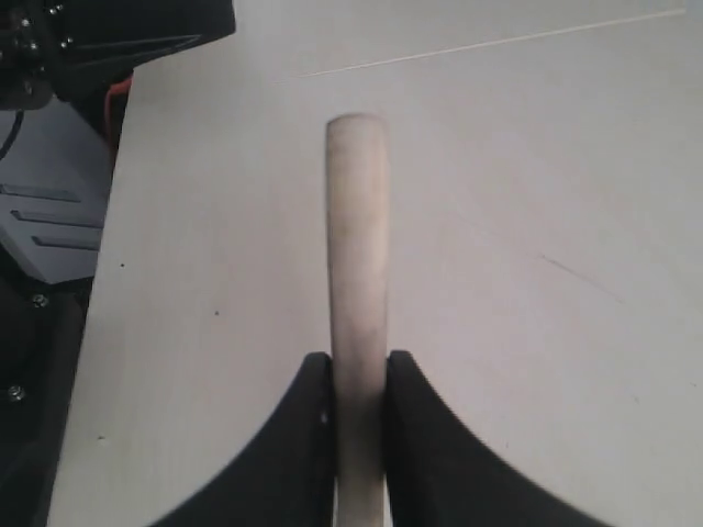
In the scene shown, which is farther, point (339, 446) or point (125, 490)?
point (125, 490)

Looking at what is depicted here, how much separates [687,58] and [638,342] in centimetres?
41.5

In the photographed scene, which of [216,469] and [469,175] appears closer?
[216,469]

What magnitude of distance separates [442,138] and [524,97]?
0.115 m

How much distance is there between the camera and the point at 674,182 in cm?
45.7

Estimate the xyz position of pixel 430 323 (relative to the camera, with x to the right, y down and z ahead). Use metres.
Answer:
(0.055, 0.056, 0.369)

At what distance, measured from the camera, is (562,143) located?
0.508 metres

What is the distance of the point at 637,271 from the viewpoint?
15.36 inches

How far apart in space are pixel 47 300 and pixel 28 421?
8.5cm

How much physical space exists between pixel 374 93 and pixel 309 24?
21.9cm

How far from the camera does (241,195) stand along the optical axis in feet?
1.594

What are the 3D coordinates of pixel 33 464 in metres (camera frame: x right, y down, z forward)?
(-0.178, 0.125, 0.306)

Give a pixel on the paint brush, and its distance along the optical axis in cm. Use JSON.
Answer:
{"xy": [359, 235], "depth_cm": 8.9}

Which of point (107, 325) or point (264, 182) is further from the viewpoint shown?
point (264, 182)

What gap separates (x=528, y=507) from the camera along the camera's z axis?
0.064 m

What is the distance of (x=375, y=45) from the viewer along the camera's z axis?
0.687 m

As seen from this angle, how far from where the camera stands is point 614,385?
1.071 ft

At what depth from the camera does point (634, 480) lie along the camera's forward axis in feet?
0.940
